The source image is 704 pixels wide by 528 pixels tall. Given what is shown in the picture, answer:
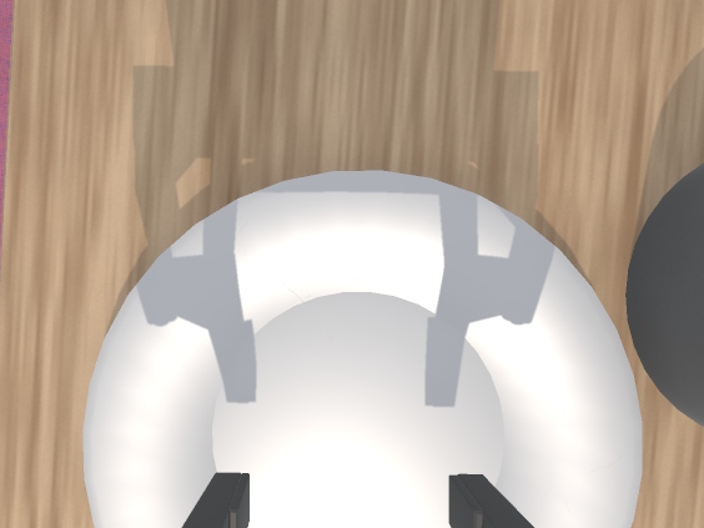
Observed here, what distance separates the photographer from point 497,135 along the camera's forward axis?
0.516ft

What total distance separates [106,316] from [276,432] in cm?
6.8

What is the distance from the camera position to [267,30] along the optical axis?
152 millimetres

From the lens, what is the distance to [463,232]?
0.143m

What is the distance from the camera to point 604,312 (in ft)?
0.472

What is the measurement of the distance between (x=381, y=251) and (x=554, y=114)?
0.241 feet

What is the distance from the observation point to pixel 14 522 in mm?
145

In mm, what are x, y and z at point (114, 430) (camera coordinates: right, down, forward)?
(-72, 50, 134)

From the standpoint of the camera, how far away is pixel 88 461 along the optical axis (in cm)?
13.2

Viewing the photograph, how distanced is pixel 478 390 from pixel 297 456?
6.2 cm

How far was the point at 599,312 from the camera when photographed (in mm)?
144

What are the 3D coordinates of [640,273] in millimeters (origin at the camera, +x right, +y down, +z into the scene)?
(90, 3, 154)

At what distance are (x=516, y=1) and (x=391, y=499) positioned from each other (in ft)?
0.545

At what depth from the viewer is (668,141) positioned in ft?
0.530
